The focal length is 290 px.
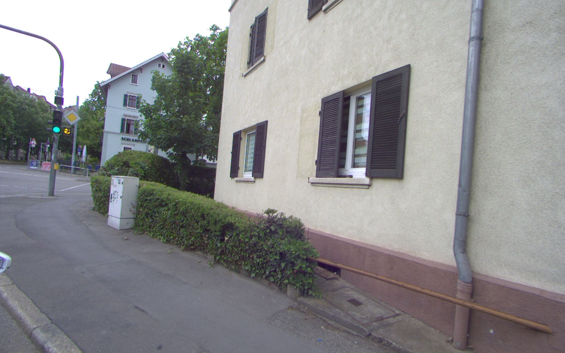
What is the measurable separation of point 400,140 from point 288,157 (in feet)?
8.98

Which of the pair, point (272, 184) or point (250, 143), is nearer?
point (272, 184)

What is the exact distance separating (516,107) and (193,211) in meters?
4.16

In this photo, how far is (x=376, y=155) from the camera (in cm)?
371

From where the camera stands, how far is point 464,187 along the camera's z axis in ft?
8.80

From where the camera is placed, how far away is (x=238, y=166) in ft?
26.9

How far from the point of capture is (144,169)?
9.05 m

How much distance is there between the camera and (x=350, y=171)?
4432 millimetres

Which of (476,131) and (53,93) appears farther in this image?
(53,93)

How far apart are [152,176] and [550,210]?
9.82m

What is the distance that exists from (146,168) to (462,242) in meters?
8.81

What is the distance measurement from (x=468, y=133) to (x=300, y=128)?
10.5 ft

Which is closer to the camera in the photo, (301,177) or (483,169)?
(483,169)

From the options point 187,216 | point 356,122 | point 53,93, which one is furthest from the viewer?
point 53,93

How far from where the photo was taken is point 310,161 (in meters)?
5.13

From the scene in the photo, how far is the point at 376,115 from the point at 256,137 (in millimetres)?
4475

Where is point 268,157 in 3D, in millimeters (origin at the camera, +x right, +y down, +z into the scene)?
(-350, -602, 6678)

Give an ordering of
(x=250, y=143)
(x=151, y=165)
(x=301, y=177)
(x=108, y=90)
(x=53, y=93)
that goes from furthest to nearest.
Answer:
(x=108, y=90), (x=53, y=93), (x=151, y=165), (x=250, y=143), (x=301, y=177)

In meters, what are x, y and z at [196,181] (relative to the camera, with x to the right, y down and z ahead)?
(-3.86, -0.15, 12.83)

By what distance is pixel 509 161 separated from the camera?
99.7 inches

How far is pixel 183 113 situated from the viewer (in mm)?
11007

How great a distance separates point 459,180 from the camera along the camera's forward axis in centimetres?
288

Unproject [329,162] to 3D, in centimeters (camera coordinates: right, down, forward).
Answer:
(73, -35, 468)
